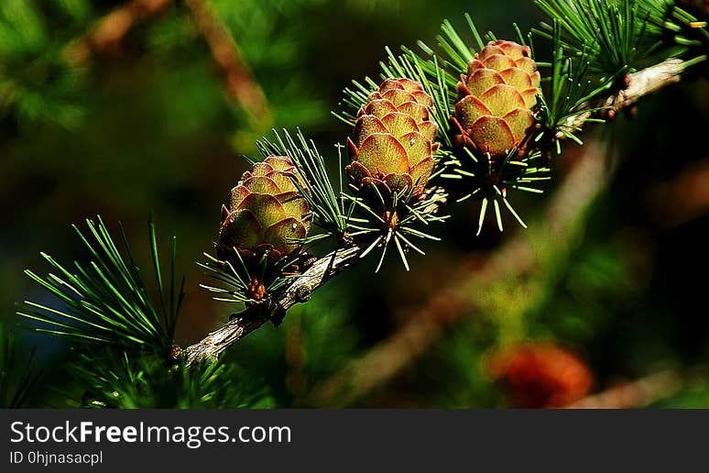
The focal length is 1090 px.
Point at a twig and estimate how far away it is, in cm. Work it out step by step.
Position in the image: (350, 258)
Edges: (189, 360), (683, 71)
Span in the image = √((683 − 189)² + (360 − 71)²) = 572 px
Actual span ≈ 12.0 cm
Depth = focal length × actual span ÷ span in the image = 1090 × 12.0 ÷ 572 = 22.9 cm
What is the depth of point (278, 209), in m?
0.23
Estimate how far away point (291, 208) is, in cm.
23.1
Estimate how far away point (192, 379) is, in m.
0.22
